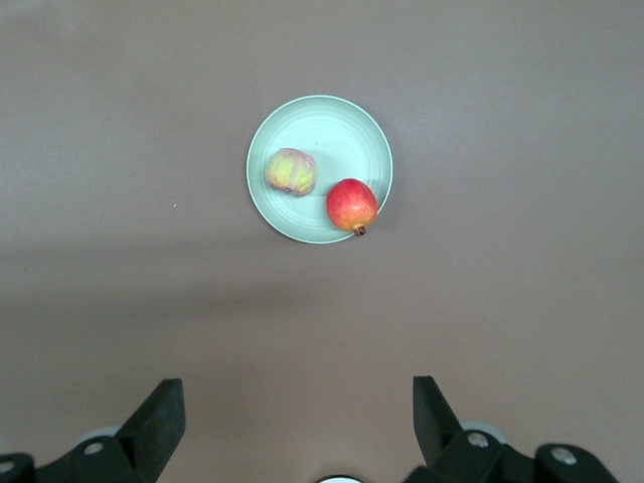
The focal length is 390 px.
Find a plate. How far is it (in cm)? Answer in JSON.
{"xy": [329, 128], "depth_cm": 61.2}
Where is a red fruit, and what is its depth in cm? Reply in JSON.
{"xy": [352, 203], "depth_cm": 56.0}
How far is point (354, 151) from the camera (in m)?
0.617
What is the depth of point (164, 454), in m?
0.131
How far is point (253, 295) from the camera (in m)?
0.662
